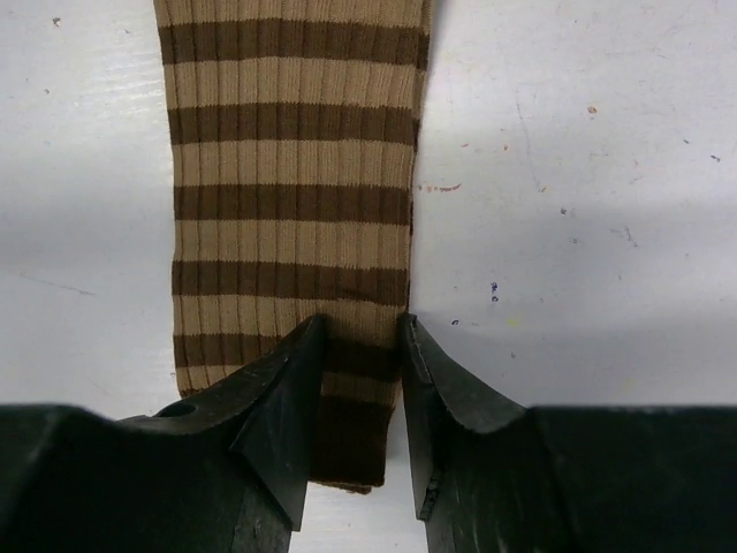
Q: What distance is the spot at <233, 401> from the camera at? [millimetres] A rough figure will do.
A: 82 millimetres
Q: Estimate the camera's range to the spot at <563, 341>. [millimetres] A rough figure will do.
A: 146 millimetres
Q: How far is the spot at <104, 251> from me, looking through this camera? [millimetres] A rough figure will do.
A: 158 millimetres
Q: What's the spatial distance between the spot at <233, 401> and the spot at <561, 38>? [millimetres] A rough figure will do.
A: 135 millimetres
Q: Does the camera see the spot at <290, 377> at a greater distance than the spot at <139, 75>? True or false?
A: false
Q: How far does the spot at <304, 303> lie from the point of view of this shot? [millimetres] A rough figure will do.
A: 147 millimetres
